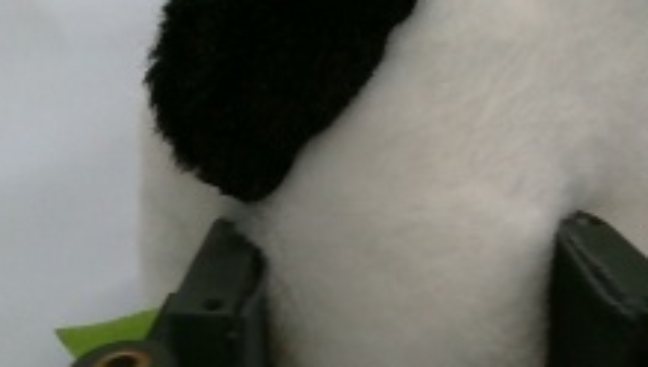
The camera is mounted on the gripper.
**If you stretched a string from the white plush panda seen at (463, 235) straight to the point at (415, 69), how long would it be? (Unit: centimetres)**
approx 2.7 cm

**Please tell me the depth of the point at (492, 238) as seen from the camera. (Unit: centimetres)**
Depth: 9.6 cm.

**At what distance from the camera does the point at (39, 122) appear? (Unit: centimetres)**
Around 22.0 cm.

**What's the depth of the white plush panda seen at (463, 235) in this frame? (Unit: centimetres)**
Somewhere near 10.1 cm.

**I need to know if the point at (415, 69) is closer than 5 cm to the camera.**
no

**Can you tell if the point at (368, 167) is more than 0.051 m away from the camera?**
yes

